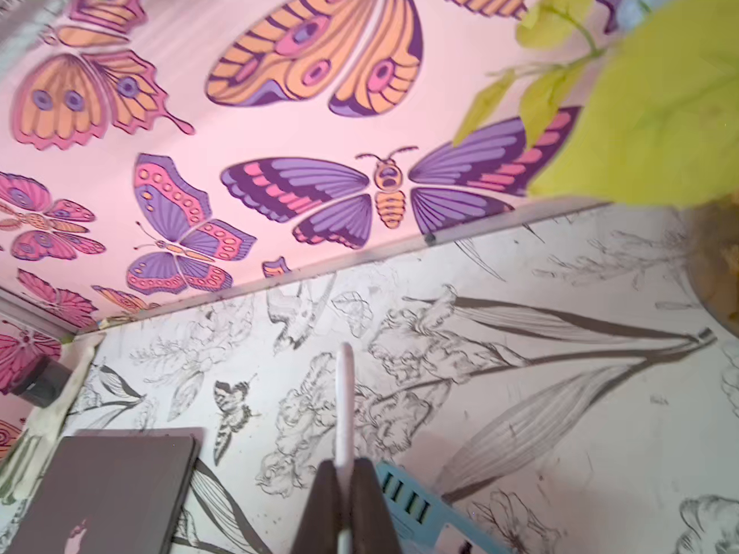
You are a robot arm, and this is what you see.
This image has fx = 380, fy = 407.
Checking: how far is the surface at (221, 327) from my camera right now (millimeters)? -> 521
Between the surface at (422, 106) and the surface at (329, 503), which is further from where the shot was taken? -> surface at (422, 106)
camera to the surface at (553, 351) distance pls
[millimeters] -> 305
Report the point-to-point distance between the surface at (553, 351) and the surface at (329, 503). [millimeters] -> 269
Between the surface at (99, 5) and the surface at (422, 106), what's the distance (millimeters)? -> 277
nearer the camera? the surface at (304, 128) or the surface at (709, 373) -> surface at (709, 373)
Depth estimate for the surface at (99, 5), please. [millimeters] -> 290
